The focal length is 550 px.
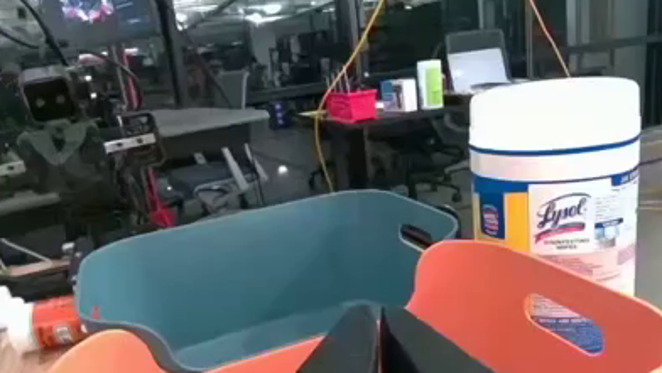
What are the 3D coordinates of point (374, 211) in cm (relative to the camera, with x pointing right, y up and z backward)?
(4.2, -2.5, -53.4)

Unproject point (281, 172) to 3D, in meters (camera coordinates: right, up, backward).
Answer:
(-0.347, 0.088, -3.859)

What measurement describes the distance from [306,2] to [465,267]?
4.094 m

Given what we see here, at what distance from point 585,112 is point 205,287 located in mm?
358

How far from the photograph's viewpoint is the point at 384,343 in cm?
9.0

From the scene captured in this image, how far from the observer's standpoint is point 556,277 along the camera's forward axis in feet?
1.053

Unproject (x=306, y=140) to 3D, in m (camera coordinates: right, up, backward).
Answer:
(-0.173, 0.315, -3.924)

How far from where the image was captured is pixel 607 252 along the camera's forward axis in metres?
0.369

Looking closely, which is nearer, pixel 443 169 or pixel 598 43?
pixel 443 169

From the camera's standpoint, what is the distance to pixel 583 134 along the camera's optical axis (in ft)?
1.150

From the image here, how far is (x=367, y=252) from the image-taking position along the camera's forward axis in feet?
1.792

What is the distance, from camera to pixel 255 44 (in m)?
4.146

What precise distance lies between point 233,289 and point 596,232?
0.326m

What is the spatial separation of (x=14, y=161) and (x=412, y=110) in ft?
8.818

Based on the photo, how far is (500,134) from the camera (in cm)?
37.8

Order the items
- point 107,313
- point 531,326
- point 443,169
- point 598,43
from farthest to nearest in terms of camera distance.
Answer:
1. point 598,43
2. point 443,169
3. point 107,313
4. point 531,326

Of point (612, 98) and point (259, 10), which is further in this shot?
point (259, 10)

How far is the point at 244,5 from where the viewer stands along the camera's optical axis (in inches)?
161.58

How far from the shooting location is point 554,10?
499.4 cm

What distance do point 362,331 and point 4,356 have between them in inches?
24.72

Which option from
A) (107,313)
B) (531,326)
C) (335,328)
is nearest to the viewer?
(335,328)

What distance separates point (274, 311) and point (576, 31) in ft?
17.437
